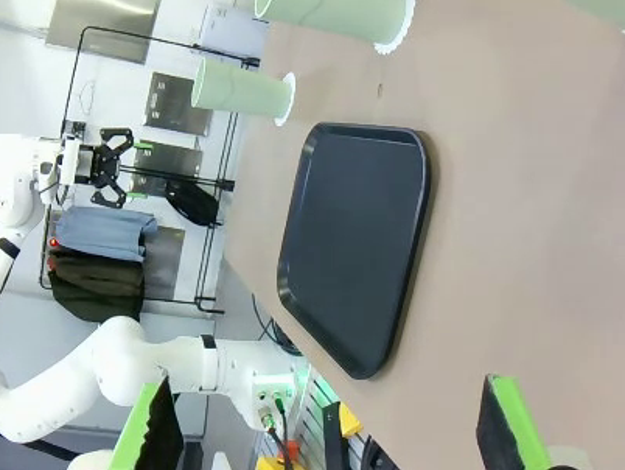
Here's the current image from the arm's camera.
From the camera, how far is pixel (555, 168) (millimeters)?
About 375 millimeters.

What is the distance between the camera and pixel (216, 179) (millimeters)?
About 4405 millimeters.

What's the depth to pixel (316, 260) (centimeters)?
About 74.3 centimeters.

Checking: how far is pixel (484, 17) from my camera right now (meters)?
About 0.469 meters.

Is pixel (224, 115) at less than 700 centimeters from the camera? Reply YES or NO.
YES.

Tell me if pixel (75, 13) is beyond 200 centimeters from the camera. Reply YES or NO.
YES.

